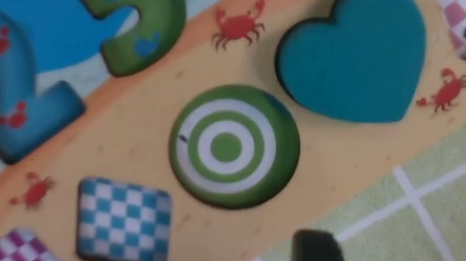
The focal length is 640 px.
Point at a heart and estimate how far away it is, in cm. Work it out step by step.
Position in the image: (351, 55)
Edges: (286, 34), (424, 61)
Span in the image = sqrt((424 - 286)^2 + (61 - 34)^2) = 141 px
Real span: about 3.7 cm
Distance = focal length * real span / span in the image = 640 * 3.7 / 141 = 16.8 cm
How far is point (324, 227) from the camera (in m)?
0.18
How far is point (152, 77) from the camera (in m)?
0.17
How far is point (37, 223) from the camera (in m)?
0.18
